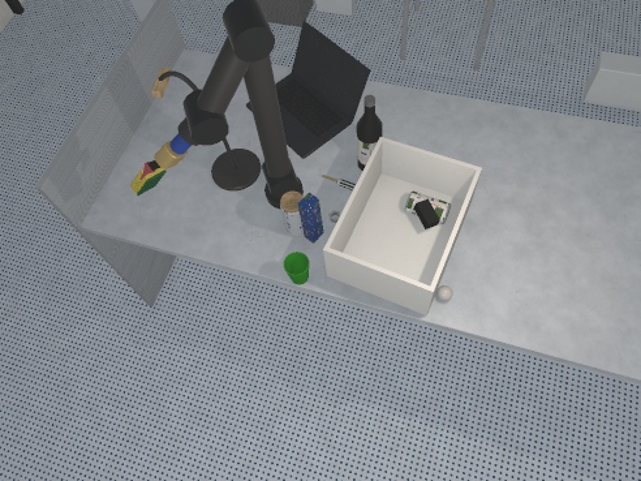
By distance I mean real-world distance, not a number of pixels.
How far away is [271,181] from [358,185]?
26.3 centimetres

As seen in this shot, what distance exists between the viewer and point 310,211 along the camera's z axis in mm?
1495

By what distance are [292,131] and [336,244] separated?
1.695 feet

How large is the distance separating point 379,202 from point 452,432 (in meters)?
0.930

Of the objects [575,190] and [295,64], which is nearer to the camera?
[575,190]

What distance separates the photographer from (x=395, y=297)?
1.509 meters

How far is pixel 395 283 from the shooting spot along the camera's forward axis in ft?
4.679

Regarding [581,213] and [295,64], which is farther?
[295,64]

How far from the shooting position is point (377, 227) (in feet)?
5.425

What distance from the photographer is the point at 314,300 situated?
2310 millimetres

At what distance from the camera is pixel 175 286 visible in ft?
7.833

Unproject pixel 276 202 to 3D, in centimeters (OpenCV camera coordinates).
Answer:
(-13.5, -11.7, 168.3)

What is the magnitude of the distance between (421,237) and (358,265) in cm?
28.9

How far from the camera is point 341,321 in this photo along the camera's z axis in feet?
7.415

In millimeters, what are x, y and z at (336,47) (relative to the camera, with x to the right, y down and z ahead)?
(52, -623, 1758)

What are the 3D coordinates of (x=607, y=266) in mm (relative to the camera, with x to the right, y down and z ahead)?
(792, 71, 1548)

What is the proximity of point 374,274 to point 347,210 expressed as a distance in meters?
0.192

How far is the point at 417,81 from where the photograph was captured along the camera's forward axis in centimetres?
282.4

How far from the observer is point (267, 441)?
206.6cm

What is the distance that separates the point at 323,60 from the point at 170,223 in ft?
2.427
